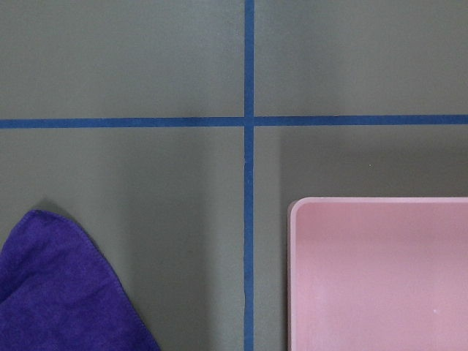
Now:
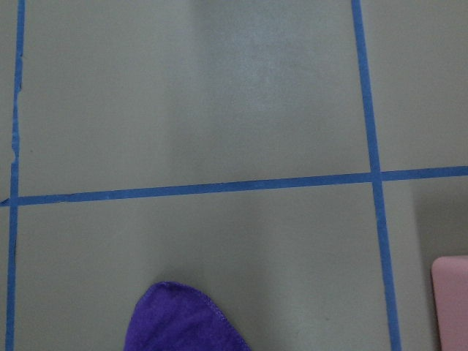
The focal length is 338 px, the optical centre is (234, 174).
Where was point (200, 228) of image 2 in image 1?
[77, 161]
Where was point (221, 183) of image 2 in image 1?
[100, 119]
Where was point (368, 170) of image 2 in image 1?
[242, 115]
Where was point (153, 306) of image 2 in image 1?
[26, 233]
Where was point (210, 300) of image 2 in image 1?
[82, 229]
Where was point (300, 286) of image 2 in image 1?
[168, 220]
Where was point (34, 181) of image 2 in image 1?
out of view
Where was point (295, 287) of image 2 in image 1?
[163, 221]
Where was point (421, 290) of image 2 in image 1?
[277, 229]
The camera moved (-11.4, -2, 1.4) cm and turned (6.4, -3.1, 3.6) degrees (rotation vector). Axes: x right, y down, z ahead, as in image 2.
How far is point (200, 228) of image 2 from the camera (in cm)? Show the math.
Match in image 1: (77, 161)
Lens distortion: small
Corrected for the turn = (77, 161) rotated by (-6.4, 3.1, -3.6) degrees = (99, 208)
Disparity in x = 99 − 200 = -101 px
Pixels from centre = 99 − 234 = -135 px
Depth = (focal length × move right − pixels from centre × move ahead) ÷ disparity = (338 × (-11.4) − (-135) × 1.4) ÷ (-101) = (-3853.2 − (-189)) ÷ (-101) = -3664.2 ÷ (-101) = 36.3 cm
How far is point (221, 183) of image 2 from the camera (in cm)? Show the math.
Match in image 1: (100, 119)
Lens distortion: small
Corrected for the turn = (100, 119) rotated by (-6.4, 3.1, -3.6) degrees = (120, 166)
Disparity in x = 120 − 221 = -101 px
Pixels from centre = 120 − 234 = -114 px
Depth = (focal length × move right − pixels from centre × move ahead) ÷ disparity = (338 × (-11.4) − (-114) × 1.4) ÷ (-101) = (-3853.2 − (-159.6)) ÷ (-101) = -3693.6 ÷ (-101) = 36.6 cm
